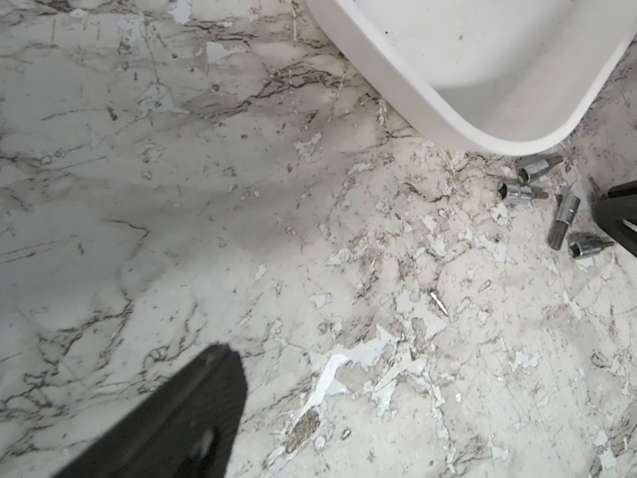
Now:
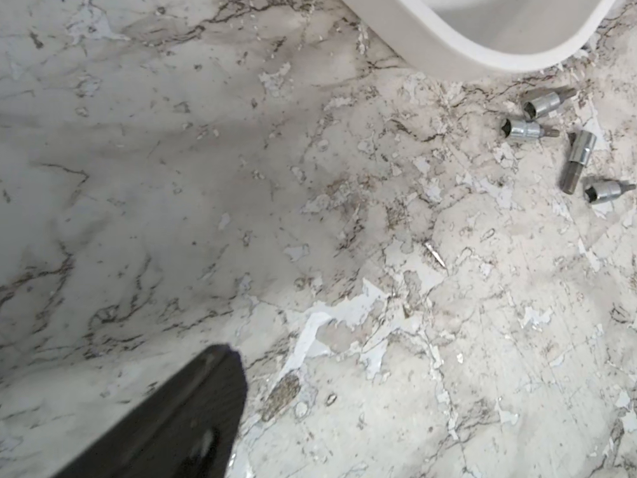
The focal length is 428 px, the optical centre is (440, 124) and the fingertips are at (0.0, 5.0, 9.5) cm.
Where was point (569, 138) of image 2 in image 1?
[556, 199]
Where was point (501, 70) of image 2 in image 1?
[498, 152]
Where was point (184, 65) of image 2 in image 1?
[233, 134]
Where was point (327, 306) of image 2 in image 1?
[345, 349]
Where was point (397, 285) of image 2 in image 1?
[406, 330]
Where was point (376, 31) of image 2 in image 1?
[393, 105]
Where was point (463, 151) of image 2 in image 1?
[465, 210]
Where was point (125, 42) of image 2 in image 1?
[185, 115]
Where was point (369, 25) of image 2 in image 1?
[388, 100]
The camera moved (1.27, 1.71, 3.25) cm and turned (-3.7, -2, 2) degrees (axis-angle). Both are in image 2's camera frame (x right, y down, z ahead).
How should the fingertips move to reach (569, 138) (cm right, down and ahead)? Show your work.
Match in image 1: (556, 199)
Lens distortion: small, but non-square pixels can throw off triangulation
Depth: about 23.8 cm
Right of the camera = (x - centre x) * depth / focal length = (569 - 440) * 23.8 / 428 = 7.2 cm
Down from the camera = (y - centre y) * depth / focal length = (138 - 124) * 23.8 / 428 = 0.8 cm
From the fingertips = (right, down, depth) - fingertips = (7.2, 0.8, 23.8) - (0.0, 5.0, 9.5) = (7.2, -4.2, 14.3) cm
Between the fingers? no
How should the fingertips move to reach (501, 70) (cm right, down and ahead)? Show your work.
Match in image 1: (498, 152)
Lens distortion: small, but non-square pixels can throw off triangulation
Depth: about 15.3 cm
Right of the camera = (x - centre x) * depth / focal length = (501 - 440) * 15.3 / 428 = 2.2 cm
Down from the camera = (y - centre y) * depth / focal length = (70 - 124) * 15.3 / 428 = -1.9 cm
From the fingertips = (right, down, depth) - fingertips = (2.2, -1.9, 15.3) - (0.0, 5.0, 9.5) = (2.2, -6.9, 5.8) cm
Between the fingers? no
